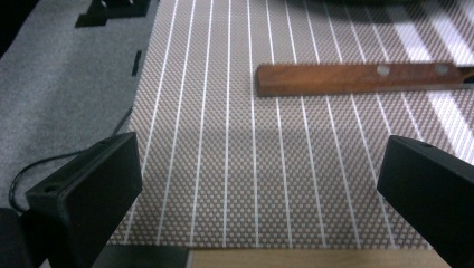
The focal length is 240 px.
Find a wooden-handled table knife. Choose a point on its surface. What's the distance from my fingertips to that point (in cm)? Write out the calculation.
Where the fingertips would meet: pixel (257, 150), depth ≈ 11.4 cm
Wooden-handled table knife: pixel (283, 80), depth ≈ 11.7 cm
Forward = object depth - fingertip depth = 11.7 - 11.4 = 0.3 cm
Right of the fingertips ≈ 1.3 cm
Down from the fingertips ≈ -3.3 cm
Distance = √(forward² + right² + down²) = √(0.3² + 1.3² + (-3.3)²) = 3.6 cm
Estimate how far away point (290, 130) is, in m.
0.117
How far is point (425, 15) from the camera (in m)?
0.151
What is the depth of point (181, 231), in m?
0.099
